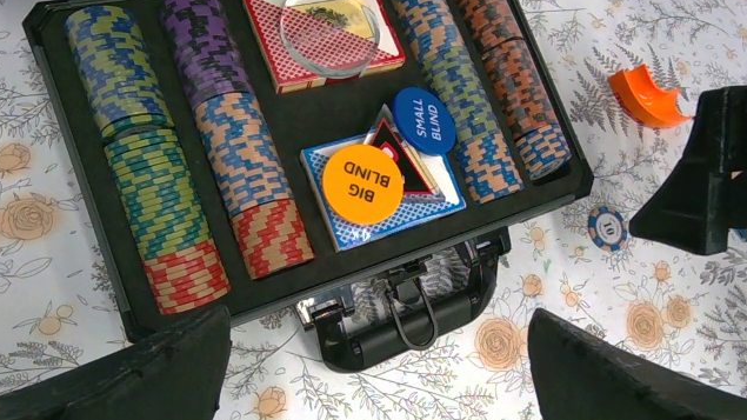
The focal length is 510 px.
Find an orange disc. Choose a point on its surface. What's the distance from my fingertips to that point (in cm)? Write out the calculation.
Where the fingertips would meet: pixel (375, 318), depth ≈ 14.9 cm
Orange disc: pixel (360, 181), depth ≈ 29.4 cm
Forward = object depth - fingertip depth = 29.4 - 14.9 = 14.5 cm
Right of the fingertips ≈ -1.1 cm
Down from the fingertips ≈ -6.1 cm
Straight-line distance = √(forward² + right² + down²) = √(14.5² + (-1.1)² + (-6.1)²) = 15.8 cm
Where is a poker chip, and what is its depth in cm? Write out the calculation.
Pixel: (606, 225)
Edges: (599, 207), (614, 250)
Size in the image = √((614 - 599)² + (250 - 207)²) = 46 px
Physical size ≈ 4.0 cm
Distance = focal length · physical size / size in the image = 510 · 4.0 / 46 = 44.3 cm
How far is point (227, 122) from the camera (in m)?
0.284
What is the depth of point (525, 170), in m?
0.363
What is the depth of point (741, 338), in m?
0.468
